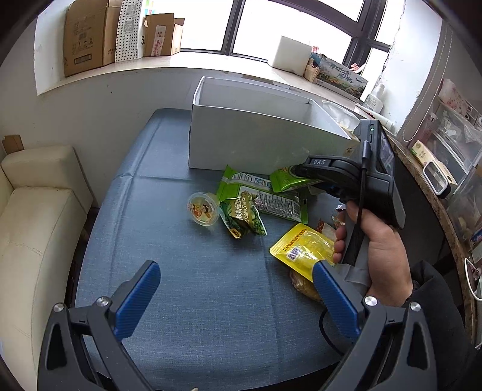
Where in 3D space is the yellow pouch, relative to the camera? Use the camera axes x right, y up, z backward and give the answer in mm. (82, -54, -226)
Express the location of the small pea packet relative to the camera as a 3D vector in mm, with the axes being x right, y up, z backward. (8, -11, -236)
Estimate where the jelly cup is relative to the camera in 3D, returning x, y, z in mm with axes x right, y up, z backward. (-45, -1, -244)
